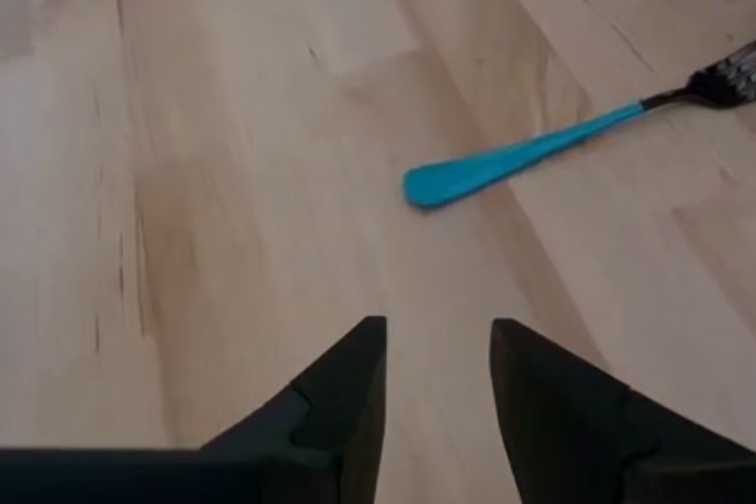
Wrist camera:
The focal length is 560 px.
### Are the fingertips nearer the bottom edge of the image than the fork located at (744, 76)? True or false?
true

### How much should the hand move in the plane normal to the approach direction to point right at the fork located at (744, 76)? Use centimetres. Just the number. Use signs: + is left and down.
[-12.6, -4.6]

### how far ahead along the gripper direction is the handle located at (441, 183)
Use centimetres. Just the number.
11.0

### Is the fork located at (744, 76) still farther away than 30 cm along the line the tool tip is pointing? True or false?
false

